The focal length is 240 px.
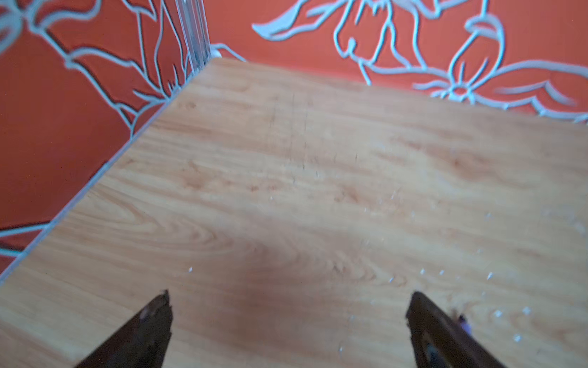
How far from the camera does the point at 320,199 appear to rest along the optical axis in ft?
0.910

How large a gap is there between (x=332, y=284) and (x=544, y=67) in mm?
482

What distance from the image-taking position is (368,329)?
0.670 ft

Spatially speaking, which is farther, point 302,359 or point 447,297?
point 447,297

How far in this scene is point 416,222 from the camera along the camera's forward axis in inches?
10.60

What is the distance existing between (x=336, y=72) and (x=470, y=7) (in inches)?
8.43

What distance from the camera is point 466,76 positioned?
422 mm

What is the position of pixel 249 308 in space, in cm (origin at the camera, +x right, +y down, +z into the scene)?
(-3.8, 9.8, 20.6)

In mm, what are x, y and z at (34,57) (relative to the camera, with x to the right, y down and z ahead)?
(-264, -120, 225)

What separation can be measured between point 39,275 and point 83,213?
0.059 m

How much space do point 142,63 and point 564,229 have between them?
58.9 cm

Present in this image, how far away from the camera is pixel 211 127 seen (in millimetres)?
336

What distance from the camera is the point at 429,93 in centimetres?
45.6

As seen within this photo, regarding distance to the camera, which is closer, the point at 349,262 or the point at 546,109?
the point at 349,262

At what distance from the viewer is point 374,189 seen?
0.292 metres

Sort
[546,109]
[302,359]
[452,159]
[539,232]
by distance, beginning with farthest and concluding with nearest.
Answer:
[546,109] > [452,159] > [539,232] > [302,359]

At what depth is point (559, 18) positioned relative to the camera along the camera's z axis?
0.343m

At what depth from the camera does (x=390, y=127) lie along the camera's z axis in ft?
1.195

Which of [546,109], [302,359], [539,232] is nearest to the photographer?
[302,359]

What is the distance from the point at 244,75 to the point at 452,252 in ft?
1.299

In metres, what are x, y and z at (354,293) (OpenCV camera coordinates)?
(0.054, 0.090, 0.220)

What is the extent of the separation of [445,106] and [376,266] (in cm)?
31.4
